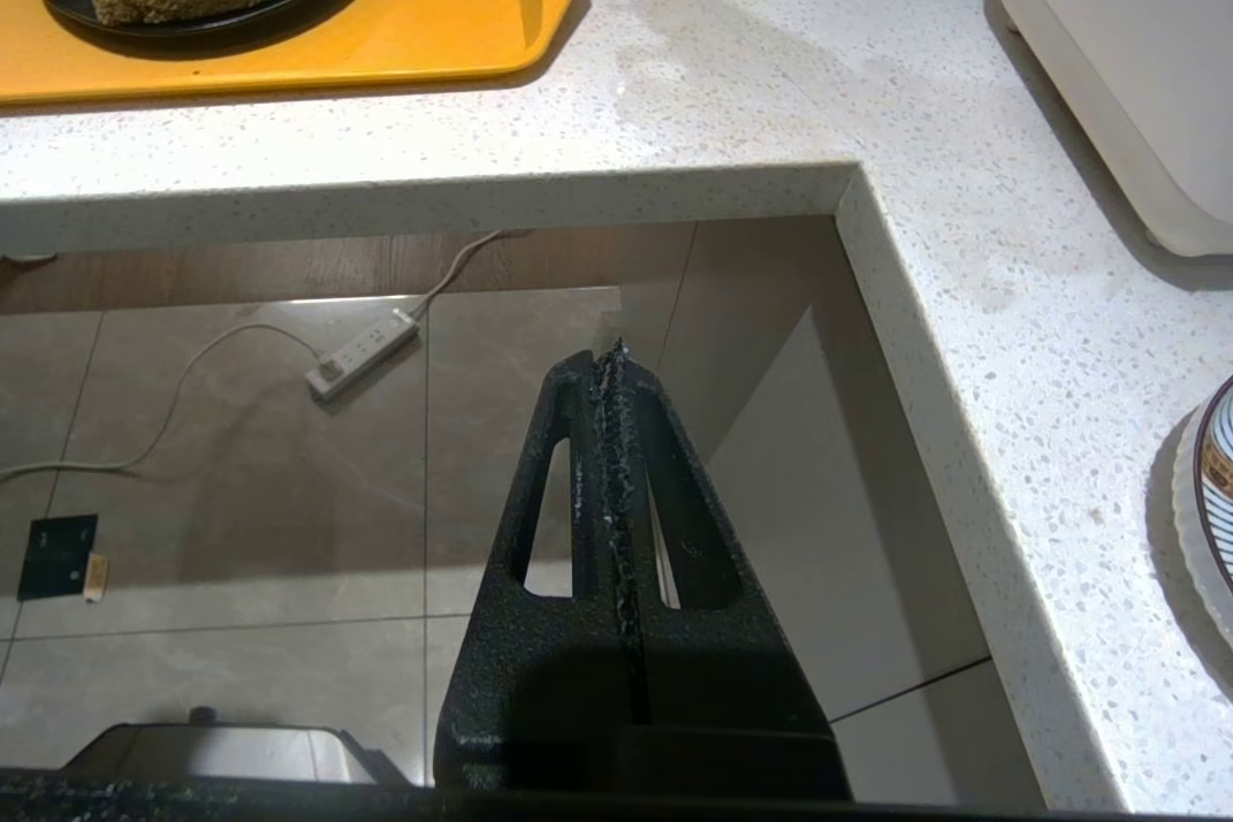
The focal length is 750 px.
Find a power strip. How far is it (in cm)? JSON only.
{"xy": [383, 337], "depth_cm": 130.5}
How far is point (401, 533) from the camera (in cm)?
115.6
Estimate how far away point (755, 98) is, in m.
0.389
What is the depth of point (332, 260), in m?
1.441
